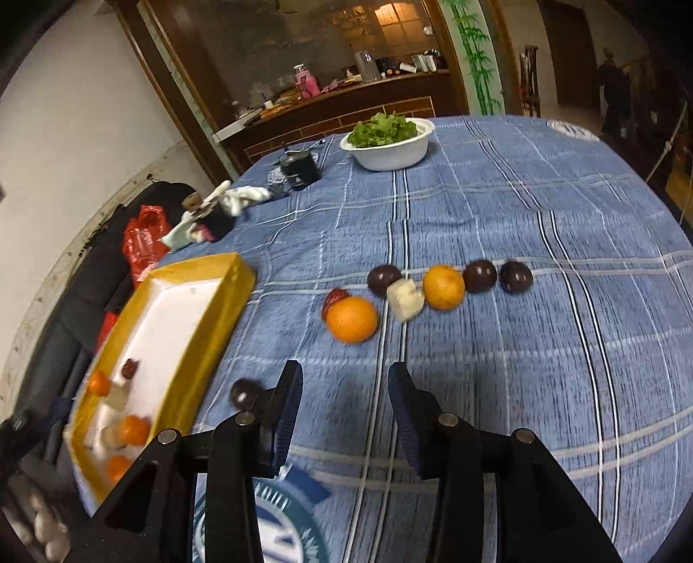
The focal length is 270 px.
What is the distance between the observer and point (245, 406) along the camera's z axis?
0.587 feet

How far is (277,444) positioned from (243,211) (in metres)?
0.45

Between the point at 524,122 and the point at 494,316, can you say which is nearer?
the point at 494,316

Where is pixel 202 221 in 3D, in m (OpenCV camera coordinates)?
(-0.231, -0.129, 0.383)

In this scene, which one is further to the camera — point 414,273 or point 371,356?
point 414,273

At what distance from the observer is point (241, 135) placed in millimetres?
1119

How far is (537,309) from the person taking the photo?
16.0cm

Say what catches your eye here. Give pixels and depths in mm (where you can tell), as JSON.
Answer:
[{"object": "white block", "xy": [404, 299], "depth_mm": 182}, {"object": "red date", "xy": [334, 299]}, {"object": "tray", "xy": [204, 311]}]

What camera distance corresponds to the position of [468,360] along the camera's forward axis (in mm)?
159

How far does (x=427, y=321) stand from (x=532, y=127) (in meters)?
0.47

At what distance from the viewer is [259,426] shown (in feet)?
0.24

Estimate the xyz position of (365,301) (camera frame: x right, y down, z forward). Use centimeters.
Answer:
(1.6, 0.2, 18.6)

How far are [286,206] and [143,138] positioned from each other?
5.374 ft

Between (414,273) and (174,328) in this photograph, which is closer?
(414,273)

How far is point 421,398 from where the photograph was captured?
0.288ft

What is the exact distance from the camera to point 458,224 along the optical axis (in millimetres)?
234

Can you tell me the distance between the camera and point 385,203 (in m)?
0.31

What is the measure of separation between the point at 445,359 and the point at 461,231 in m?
0.13
